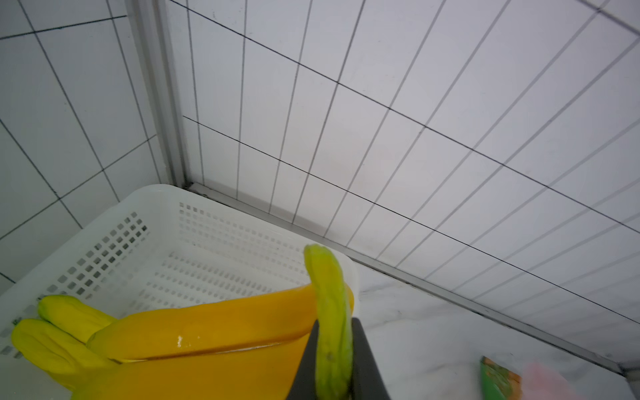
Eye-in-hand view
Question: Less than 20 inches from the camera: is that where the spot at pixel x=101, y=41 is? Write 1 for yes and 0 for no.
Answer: 1

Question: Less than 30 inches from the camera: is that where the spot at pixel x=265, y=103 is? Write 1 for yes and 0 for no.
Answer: 1

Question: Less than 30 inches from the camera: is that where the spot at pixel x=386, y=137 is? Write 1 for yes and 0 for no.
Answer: 1

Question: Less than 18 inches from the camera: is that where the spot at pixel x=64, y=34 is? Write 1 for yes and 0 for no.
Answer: 1

